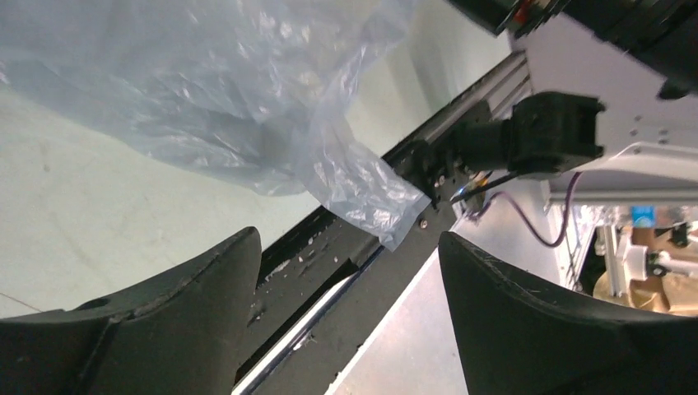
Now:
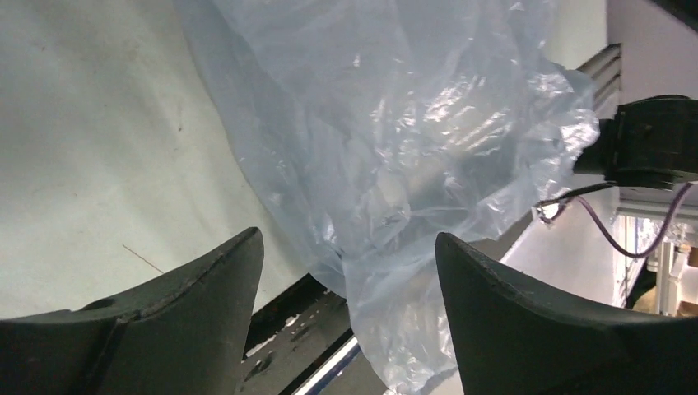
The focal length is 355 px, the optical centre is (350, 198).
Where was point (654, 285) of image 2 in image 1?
[605, 267]
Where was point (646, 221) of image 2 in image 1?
[583, 209]
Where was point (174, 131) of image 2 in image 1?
[39, 171]
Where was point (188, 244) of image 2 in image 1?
[68, 278]
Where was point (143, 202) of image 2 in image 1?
[9, 243]
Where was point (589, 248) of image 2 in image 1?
[525, 240]
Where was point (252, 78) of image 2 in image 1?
[124, 114]
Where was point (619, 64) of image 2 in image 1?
[527, 68]
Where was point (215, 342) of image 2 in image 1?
on the gripper
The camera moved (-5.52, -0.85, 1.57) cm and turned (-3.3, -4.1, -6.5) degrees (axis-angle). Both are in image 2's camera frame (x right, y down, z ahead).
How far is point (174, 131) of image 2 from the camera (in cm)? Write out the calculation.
Same point in image 1: (39, 171)
Lens distortion: small
With the camera's turn undone = (39, 171) rotated by (3.3, 4.1, 6.5) degrees = (85, 120)
Shift in x = 85 - 174 = -89 px
Pixels from centre = 85 - 350 = -265 px
Depth = (focal length * move right - pixels from centre * move ahead) / shift = (355 * (-5.52) - (-265) * 1.57) / (-89) = (-1959.6 - (-416.05)) / (-89) = -1543.55 / (-89) = 17.3 cm
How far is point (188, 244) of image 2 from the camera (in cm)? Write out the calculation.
Same point in image 1: (68, 278)
Lens distortion: small
With the camera's turn undone = (68, 278) rotated by (3.3, 4.1, 6.5) degrees = (104, 224)
Shift in x = 104 - 188 = -84 px
Pixels from centre = 104 - 350 = -246 px
Depth = (focal length * move right - pixels from centre * move ahead) / shift = (355 * (-5.52) - (-246) * 1.57) / (-84) = (-1959.6 - (-386.22)) / (-84) = -1573.38 / (-84) = 18.7 cm
